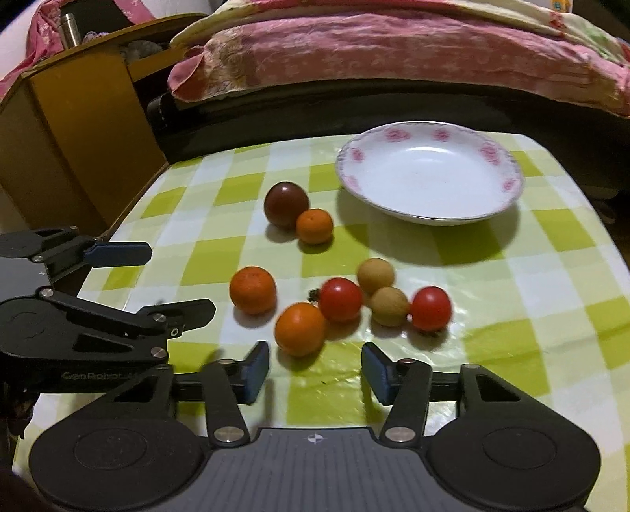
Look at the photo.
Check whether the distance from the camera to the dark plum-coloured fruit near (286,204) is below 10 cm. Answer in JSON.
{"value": false}
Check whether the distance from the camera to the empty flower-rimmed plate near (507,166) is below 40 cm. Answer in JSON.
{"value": true}
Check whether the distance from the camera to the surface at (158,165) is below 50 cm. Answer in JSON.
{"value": false}
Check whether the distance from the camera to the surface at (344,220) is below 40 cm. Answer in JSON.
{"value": true}
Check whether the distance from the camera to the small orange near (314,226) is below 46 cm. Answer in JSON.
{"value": true}
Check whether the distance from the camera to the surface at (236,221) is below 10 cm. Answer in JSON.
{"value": false}
